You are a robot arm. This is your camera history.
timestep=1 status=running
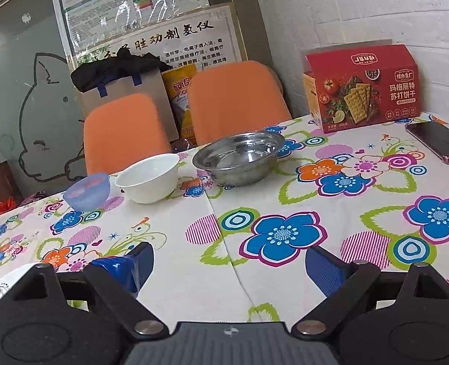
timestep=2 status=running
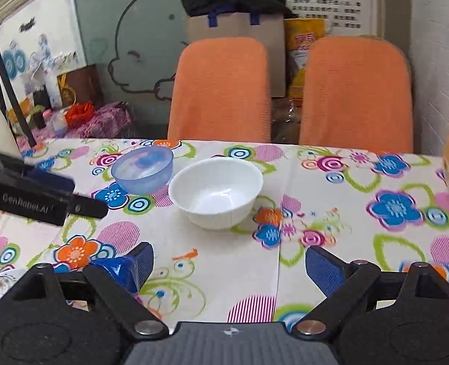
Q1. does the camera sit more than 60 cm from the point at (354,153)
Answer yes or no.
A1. No.

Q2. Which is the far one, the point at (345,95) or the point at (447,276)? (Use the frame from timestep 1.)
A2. The point at (345,95).

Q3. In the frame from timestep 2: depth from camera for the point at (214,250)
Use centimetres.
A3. ~30.1 cm.

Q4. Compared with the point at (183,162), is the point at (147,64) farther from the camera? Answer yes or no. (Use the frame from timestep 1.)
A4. Yes.

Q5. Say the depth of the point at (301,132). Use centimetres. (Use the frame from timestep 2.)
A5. ~82.8 cm.

